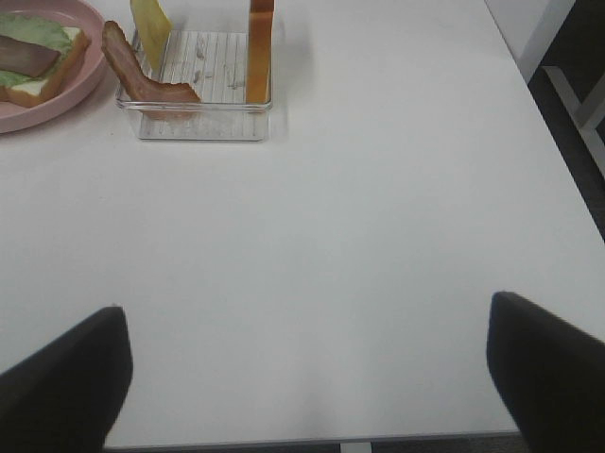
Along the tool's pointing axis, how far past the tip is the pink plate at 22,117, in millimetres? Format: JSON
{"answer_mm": 320}

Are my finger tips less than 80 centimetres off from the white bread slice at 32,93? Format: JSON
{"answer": true}

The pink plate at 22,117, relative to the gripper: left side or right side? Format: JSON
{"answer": "left"}

